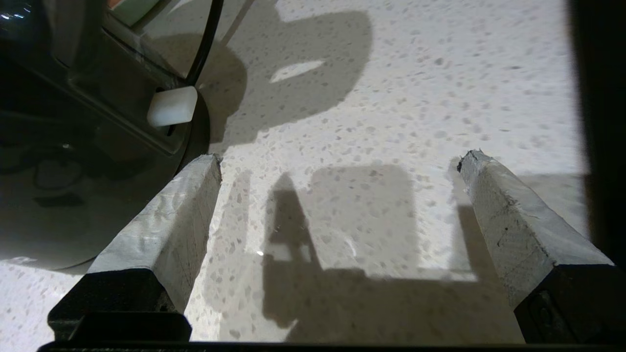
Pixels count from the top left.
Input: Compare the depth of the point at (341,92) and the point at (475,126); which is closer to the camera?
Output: the point at (475,126)
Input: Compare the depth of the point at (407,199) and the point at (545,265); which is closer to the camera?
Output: the point at (545,265)
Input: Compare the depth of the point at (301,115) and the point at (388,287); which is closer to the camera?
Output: the point at (388,287)
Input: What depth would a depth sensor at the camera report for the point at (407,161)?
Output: 15.6 cm
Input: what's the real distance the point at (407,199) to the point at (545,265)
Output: 7.4 cm
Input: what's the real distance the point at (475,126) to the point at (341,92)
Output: 7.4 cm
